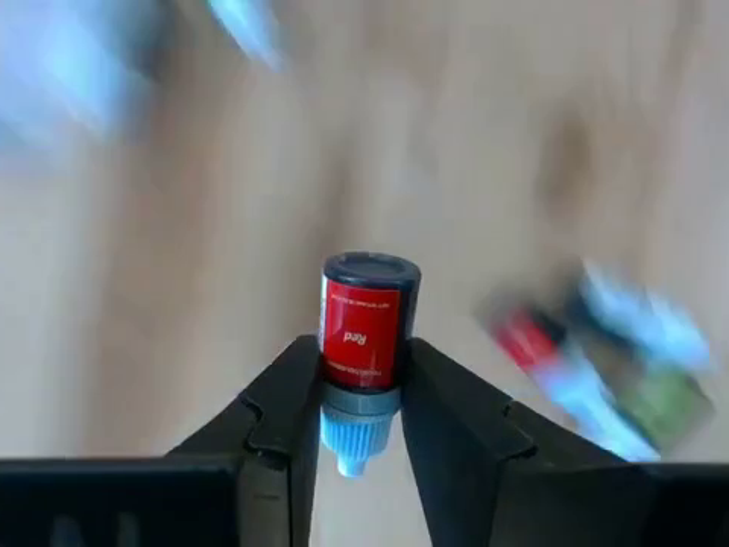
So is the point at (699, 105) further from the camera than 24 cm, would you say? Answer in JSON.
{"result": false}
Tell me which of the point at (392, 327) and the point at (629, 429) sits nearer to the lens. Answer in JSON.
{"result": "point at (392, 327)"}
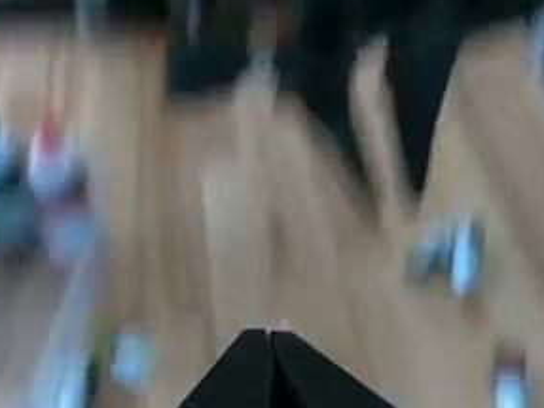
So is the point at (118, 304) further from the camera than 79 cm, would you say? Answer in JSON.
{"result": false}
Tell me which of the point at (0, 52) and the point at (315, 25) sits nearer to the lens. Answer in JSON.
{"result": "point at (315, 25)"}
